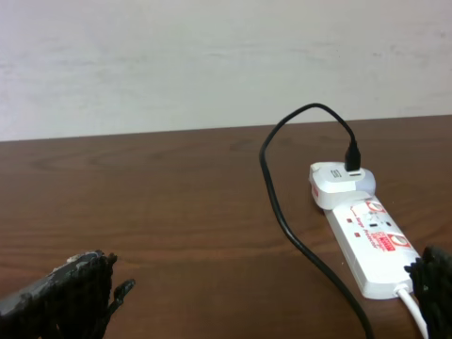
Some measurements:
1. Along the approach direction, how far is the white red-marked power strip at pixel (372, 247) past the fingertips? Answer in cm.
16.5 centimeters
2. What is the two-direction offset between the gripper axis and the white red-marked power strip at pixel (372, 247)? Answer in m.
right by 0.110 meters, down by 0.121 meters
